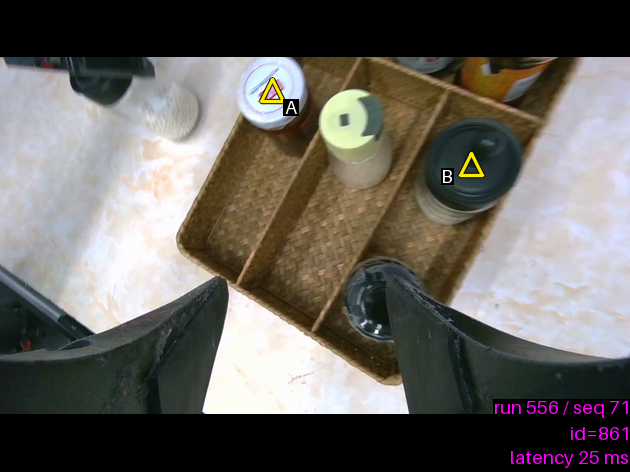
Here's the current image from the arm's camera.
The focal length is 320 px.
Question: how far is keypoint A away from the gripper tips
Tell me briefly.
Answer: Approximately 19.1 centimeters.

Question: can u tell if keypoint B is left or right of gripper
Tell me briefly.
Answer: The answer is right.

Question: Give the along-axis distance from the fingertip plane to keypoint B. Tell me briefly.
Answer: 9.4 centimeters in the pointing direction.

